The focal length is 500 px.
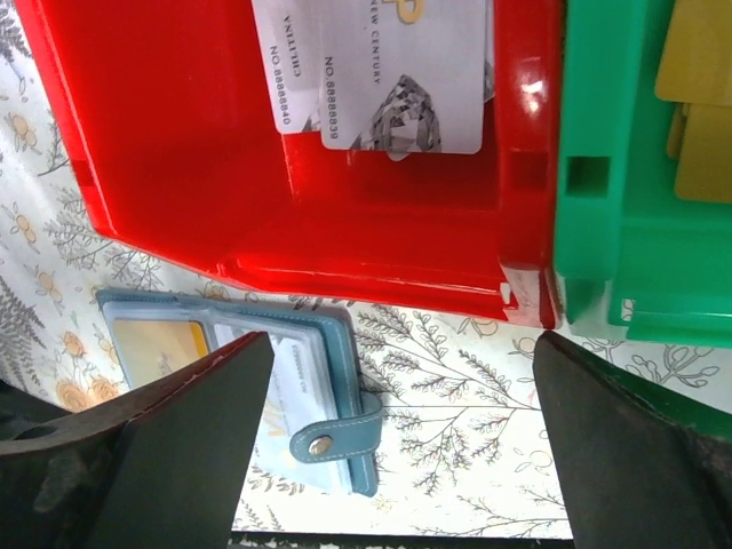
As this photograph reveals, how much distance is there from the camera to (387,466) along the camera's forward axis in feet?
0.798

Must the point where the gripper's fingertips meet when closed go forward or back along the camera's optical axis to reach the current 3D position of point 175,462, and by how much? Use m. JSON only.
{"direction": "back", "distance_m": 0.056}

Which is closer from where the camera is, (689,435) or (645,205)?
(689,435)

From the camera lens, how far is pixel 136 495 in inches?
3.13

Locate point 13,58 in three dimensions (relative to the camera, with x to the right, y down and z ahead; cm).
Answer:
(-16.5, -10.1, 24.4)

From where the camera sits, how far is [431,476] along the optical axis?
0.233 meters

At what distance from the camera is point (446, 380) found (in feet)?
0.676

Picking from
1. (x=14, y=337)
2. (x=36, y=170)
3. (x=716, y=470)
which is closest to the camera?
(x=716, y=470)

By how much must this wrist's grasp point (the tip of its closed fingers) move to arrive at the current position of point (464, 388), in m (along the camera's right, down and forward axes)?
(0.031, 0.027, 0.055)

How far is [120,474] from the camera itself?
0.075m

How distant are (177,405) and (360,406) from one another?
0.474ft

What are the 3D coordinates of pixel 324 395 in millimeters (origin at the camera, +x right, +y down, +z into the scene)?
(-18, 55, 225)

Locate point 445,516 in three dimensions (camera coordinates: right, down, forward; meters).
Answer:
(0.039, 0.119, 0.240)

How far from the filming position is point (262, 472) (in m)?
0.293

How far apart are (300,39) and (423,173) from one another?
0.056m

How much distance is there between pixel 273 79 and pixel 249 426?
0.107 meters

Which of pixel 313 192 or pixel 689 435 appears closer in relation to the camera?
pixel 689 435

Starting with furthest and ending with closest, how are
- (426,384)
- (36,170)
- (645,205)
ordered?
1. (36,170)
2. (426,384)
3. (645,205)

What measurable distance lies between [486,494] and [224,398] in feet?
0.511

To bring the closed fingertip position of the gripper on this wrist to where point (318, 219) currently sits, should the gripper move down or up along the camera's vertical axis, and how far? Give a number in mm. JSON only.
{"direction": "up", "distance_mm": 39}

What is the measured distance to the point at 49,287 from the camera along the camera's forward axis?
0.312 meters

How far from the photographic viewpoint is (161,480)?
88mm

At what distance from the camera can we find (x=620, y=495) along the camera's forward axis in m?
0.087

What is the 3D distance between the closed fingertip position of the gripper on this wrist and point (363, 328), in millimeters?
67

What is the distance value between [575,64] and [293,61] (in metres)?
0.105

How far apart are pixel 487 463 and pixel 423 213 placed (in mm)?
120

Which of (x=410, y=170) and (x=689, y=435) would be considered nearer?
(x=689, y=435)
